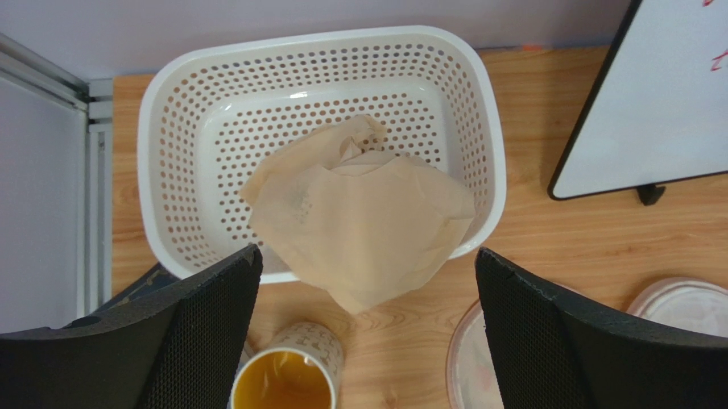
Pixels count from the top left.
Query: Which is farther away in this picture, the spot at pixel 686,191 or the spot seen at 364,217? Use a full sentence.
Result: Given the spot at pixel 686,191 and the spot seen at 364,217, the farther one from the lens is the spot at pixel 686,191.
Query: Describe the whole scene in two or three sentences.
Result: A white perforated plastic basket sits on a wooden surface, with a crumpled beige piece of fabric in it and hanging over its near edge. Two dark gripper jaws come in from the bottom corners, and a cylindrical object with a yellow-orange inside stands between them. A white panel with a dark edge is at the upper right, and pale round-edged objects are partly visible at the lower right.
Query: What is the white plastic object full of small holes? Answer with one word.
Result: Basket
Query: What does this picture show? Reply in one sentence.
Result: A gripper's dark jaws reach toward a piece of beige fabric lying in a white perforated basket on a wooden surface.
